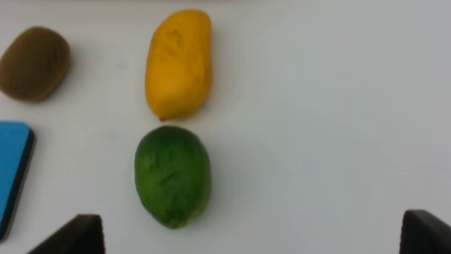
Which vertical edge of the frame is the closest one to the kiwi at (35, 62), right or left?
left

In a per-half count of items, which half's total, left or right, does the kiwi not add to?
right

Compared with the green fruit at (172, 161), does the kiwi have more room between it and the photo's top edge?
no

